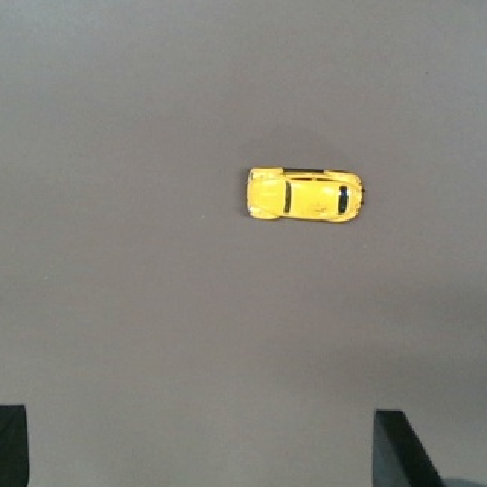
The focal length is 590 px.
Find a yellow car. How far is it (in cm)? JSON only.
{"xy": [292, 194], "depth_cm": 52.8}
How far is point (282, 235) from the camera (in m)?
0.570
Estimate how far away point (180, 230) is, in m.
0.574
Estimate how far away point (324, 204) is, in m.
0.528
